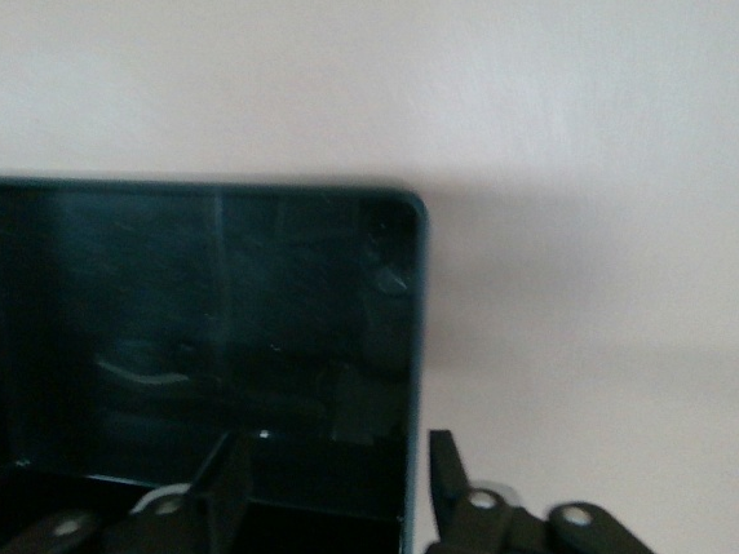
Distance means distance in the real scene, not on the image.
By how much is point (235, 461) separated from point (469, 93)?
0.221 metres

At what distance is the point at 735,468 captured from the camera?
295 mm

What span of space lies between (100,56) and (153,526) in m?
0.298

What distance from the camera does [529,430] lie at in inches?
12.30

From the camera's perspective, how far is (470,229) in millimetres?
290

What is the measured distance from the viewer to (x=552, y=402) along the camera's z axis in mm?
306

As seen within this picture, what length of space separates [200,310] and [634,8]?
304 millimetres

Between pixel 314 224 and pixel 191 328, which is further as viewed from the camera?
pixel 191 328

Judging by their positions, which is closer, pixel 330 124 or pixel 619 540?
pixel 619 540

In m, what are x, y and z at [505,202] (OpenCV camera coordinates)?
(0.077, -0.043, 0.283)

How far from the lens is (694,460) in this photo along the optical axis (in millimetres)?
298

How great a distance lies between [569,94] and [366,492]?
10.98 inches

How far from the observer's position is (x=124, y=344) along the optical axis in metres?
0.348

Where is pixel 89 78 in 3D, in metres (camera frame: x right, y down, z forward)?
(-0.174, -0.124, 0.308)

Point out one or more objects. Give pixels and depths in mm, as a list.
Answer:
- box (186, 332): 337 mm

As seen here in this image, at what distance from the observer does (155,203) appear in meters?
0.319

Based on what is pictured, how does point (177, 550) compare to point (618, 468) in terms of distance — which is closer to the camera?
point (177, 550)

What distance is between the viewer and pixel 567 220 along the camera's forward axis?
0.915 ft
